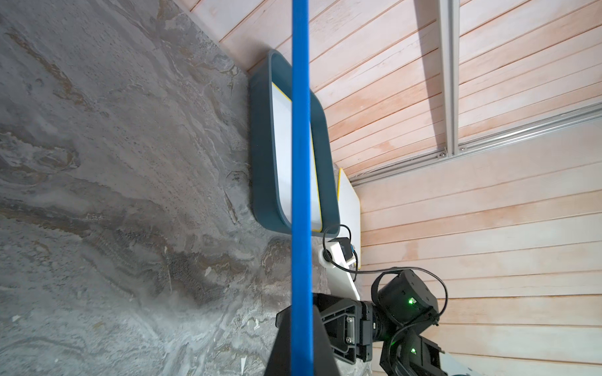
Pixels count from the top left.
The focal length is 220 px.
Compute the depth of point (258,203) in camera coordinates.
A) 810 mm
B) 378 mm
B
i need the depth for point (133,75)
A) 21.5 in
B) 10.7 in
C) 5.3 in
B
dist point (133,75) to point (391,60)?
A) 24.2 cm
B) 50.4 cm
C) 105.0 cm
B
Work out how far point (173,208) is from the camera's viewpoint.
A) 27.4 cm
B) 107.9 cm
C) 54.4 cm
A
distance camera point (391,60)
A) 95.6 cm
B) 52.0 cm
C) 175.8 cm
B
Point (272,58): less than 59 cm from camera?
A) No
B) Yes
B
